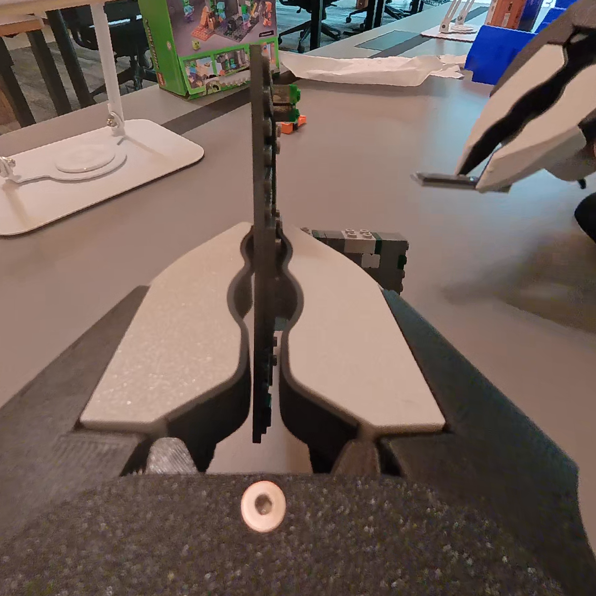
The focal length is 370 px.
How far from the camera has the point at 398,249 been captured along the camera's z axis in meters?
0.195

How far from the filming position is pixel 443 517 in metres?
0.054

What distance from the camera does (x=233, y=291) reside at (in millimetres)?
93

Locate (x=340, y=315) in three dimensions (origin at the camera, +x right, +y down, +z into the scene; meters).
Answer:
(0.009, 0.003, 0.089)

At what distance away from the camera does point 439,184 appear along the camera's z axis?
23.2 centimetres

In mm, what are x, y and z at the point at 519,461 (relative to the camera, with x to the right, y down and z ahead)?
(35, 25, 66)

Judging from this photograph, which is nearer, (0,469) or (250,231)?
(0,469)

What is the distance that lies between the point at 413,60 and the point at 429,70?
0.029m

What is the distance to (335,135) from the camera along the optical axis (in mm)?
438

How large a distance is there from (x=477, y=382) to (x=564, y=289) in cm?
25.1

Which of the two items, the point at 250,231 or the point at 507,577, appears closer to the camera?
the point at 507,577

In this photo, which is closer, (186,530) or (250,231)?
(186,530)

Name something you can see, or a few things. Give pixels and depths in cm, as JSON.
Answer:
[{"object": "grey table", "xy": [506, 354], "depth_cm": 23.8}, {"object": "white stand", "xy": [88, 167], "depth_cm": 35.3}]

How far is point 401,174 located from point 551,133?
0.602ft

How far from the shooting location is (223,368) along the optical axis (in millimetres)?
74

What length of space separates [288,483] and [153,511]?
0.060 feet

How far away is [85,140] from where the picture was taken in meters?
0.413

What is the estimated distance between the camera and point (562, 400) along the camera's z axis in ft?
0.719
